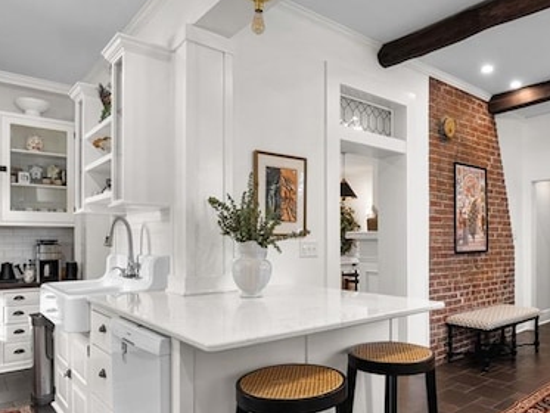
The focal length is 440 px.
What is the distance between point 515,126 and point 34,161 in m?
5.51

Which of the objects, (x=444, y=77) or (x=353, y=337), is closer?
(x=353, y=337)

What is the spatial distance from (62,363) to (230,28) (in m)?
2.44

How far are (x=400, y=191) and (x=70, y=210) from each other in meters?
3.34

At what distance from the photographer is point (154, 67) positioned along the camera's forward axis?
289cm

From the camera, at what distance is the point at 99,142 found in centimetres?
365

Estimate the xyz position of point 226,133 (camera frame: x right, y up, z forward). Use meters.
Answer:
(-0.28, 0.45, 2.86)

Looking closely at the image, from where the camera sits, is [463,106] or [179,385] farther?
[463,106]

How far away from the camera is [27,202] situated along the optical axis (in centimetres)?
470

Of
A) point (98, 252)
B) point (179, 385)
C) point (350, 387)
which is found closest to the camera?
point (179, 385)

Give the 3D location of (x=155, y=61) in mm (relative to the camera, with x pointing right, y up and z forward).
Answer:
(-703, 877, 2905)

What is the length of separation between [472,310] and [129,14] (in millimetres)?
4119

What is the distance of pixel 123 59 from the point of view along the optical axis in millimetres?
2828

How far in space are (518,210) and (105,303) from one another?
4.94 meters

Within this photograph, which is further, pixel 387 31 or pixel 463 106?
pixel 463 106

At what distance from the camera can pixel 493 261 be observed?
4775 millimetres

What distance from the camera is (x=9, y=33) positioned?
12.6 feet

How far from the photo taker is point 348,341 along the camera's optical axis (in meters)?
2.05

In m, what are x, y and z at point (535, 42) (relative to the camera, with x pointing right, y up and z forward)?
(2.24, 1.40, 3.57)

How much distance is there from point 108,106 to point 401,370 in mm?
2868

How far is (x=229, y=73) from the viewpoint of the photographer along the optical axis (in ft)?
9.52

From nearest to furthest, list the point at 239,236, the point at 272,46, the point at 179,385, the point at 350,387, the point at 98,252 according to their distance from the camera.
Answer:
the point at 179,385, the point at 350,387, the point at 239,236, the point at 272,46, the point at 98,252

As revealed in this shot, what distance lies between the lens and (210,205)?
277 cm
